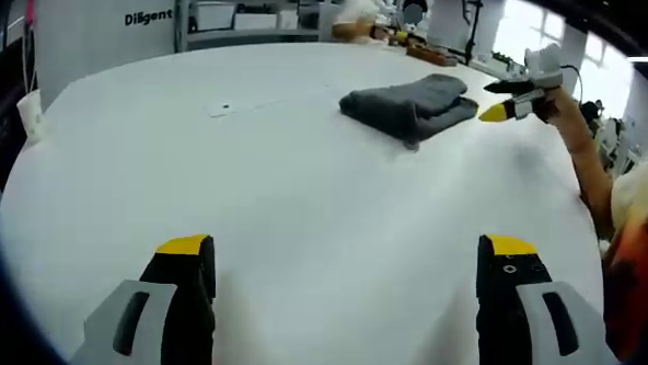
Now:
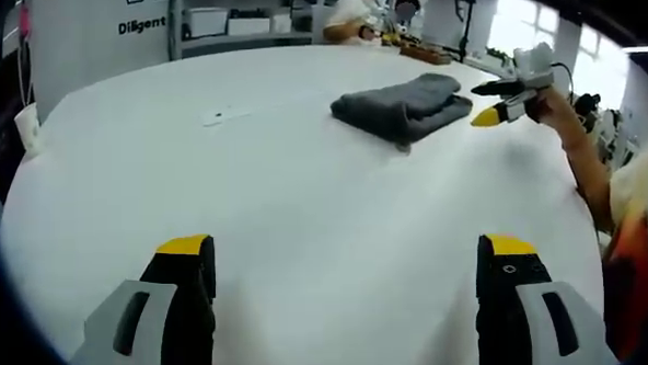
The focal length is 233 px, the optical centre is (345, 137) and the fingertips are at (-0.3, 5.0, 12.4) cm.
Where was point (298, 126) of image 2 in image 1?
[306, 121]
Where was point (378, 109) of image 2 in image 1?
[388, 106]
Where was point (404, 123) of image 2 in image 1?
[413, 121]
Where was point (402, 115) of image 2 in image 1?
[411, 112]
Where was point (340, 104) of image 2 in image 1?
[349, 101]
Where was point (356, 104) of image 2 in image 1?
[365, 101]
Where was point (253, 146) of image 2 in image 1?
[260, 139]
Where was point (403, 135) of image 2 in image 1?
[411, 133]
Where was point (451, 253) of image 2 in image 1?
[452, 254]
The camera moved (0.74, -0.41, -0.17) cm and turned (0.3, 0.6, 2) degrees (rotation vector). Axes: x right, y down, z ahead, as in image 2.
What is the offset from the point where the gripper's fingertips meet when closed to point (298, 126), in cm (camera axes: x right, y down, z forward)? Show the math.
Match in image 1: (306, 121)
Lens distortion: small
With the camera's turn undone = (306, 121) rotated by (-0.3, -0.6, -2) degrees = (303, 124)
Shift in x = 303 - 298 = 5 px, too small to triangulate
Depth by eye ≈ 33.0 cm
Right of the camera = (x - centre x) * depth / focal length = (298 - 345) * 33.0 / 233 = -6.7 cm
Down from the camera = (y - centre y) * depth / focal length = (126 - 137) * 33.0 / 233 = -1.6 cm
From the fingertips = (right, down, depth) - fingertips = (-6.7, -1.6, 33.0) - (-0.3, 5.0, 12.4) = (-6.4, -6.6, 20.6) cm
Would the fingertips close on that exact spot? no
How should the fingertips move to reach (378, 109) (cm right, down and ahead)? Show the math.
Match in image 1: (388, 106)
Lens distortion: small
With the camera's turn undone = (388, 106) rotated by (-0.3, -0.6, -2) degrees = (384, 106)
Shift in x = 384 - 378 = 6 px, too small to triangulate
Depth by eye ≈ 32.1 cm
Right of the camera ≈ 4.6 cm
Down from the camera ≈ -4.0 cm
From the fingertips = (right, down, depth) - fingertips = (4.6, -4.0, 32.1) - (-0.3, 5.0, 12.4) = (4.9, -9.0, 19.7) cm
Would the fingertips close on that exact spot? no
